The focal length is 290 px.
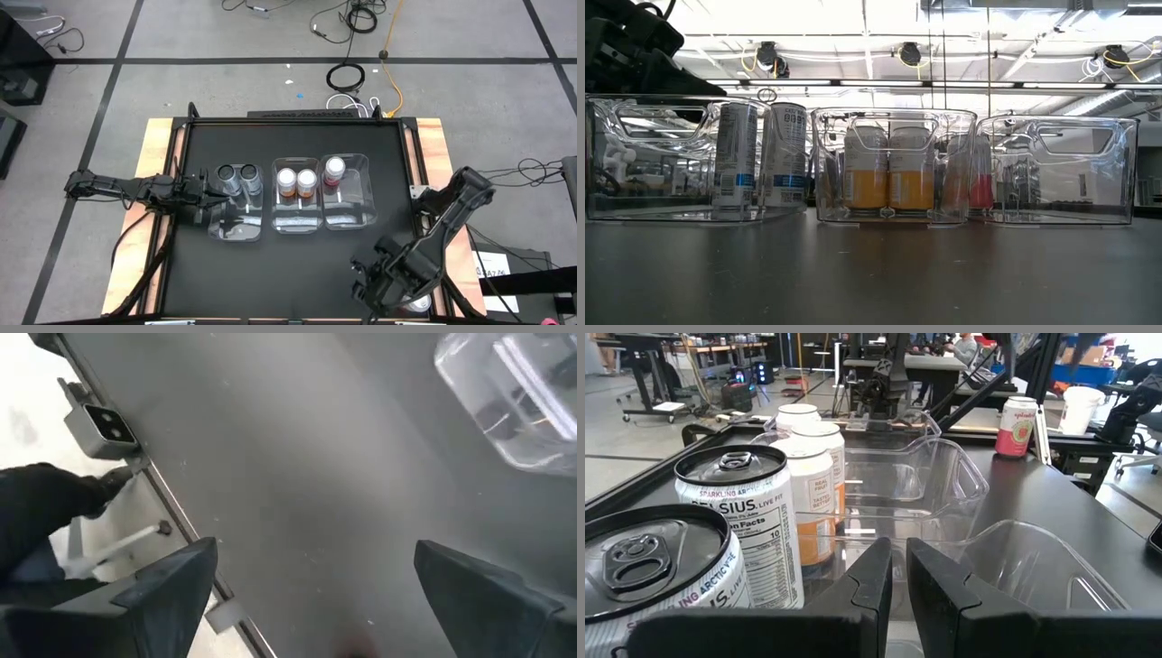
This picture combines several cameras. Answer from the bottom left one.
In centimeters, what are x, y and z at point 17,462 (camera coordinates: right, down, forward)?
(-121.6, -15.7, 129.4)

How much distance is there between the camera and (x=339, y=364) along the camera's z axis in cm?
27.9

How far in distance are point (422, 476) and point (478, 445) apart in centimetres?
5.7

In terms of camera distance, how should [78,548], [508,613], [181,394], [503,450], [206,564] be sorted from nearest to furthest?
[508,613], [206,564], [503,450], [181,394], [78,548]

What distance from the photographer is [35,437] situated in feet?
4.18

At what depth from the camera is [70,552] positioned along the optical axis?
121.3 centimetres

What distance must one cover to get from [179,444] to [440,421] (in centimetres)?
26.2

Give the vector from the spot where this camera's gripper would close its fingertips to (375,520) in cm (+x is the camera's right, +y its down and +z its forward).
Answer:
(7.4, 0.5, 17.9)

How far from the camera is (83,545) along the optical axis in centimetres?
127.5

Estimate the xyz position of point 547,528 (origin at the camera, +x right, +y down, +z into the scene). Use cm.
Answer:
(23.4, 2.9, 26.2)

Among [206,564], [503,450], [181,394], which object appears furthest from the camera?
[181,394]

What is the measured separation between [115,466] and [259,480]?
117.1cm

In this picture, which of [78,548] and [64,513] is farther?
[78,548]

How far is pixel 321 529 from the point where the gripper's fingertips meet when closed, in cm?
19.0

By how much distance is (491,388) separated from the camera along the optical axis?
10.29 inches

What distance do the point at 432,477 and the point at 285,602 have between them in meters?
0.19

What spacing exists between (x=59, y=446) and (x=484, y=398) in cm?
154.8

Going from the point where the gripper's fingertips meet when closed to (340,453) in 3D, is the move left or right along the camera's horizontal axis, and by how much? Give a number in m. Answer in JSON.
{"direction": "right", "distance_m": 0.039}

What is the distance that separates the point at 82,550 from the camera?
1.27 meters

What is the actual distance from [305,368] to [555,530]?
0.27 m

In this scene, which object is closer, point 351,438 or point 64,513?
point 351,438

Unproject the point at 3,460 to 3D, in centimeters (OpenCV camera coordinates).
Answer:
(-128.4, -16.6, 130.4)

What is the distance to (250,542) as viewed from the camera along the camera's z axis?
30.9cm

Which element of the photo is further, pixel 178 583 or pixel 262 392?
pixel 262 392

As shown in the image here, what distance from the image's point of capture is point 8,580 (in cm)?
70.7

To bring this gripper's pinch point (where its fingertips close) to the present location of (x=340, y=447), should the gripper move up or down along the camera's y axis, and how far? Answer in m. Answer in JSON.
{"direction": "up", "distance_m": 0.067}

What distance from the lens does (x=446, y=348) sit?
264 millimetres
